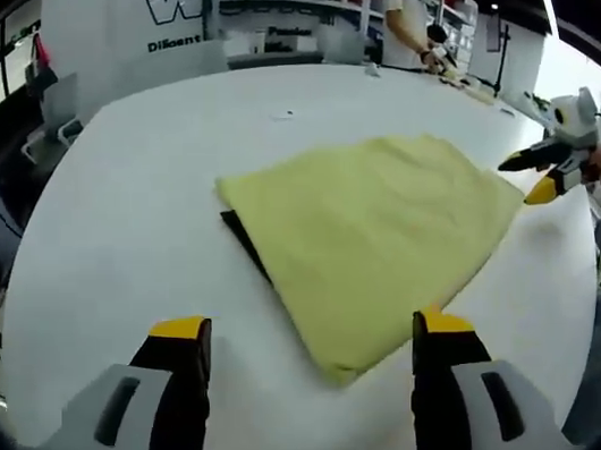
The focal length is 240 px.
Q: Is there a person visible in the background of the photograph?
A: Yes, a person is partly visible in the background.
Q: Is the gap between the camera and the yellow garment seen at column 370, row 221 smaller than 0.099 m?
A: no
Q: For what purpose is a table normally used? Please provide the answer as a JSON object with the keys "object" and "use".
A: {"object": "table", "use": "supporting items at a convenient height"}
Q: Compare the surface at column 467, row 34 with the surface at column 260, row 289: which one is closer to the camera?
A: the surface at column 260, row 289
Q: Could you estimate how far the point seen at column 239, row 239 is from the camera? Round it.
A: 0.19 m
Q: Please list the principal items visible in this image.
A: Table, cloth, gripper fingers, another gripper, person
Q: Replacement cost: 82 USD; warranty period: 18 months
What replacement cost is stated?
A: 82 USD
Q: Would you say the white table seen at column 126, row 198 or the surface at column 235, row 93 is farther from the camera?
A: the surface at column 235, row 93
